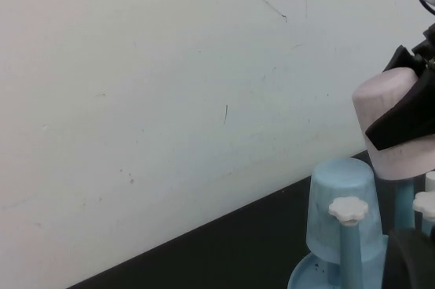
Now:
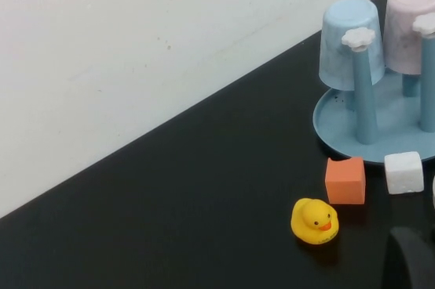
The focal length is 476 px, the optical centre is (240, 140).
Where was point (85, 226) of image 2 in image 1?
out of view
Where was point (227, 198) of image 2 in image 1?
out of view
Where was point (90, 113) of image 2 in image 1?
[21, 250]
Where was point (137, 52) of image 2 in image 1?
[92, 184]
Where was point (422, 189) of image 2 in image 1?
out of view
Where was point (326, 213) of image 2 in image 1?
out of view
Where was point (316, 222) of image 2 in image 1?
out of view
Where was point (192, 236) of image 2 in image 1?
out of view
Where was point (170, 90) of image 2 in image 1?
[125, 229]
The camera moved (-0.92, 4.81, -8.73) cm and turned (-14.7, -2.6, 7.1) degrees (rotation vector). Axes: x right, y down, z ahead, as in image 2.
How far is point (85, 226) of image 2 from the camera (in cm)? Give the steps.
In image 1: out of view, so can't triangulate
Depth ≈ 60.8 cm
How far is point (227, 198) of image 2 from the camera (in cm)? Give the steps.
In image 1: out of view, so can't triangulate
Depth ≈ 59.0 cm
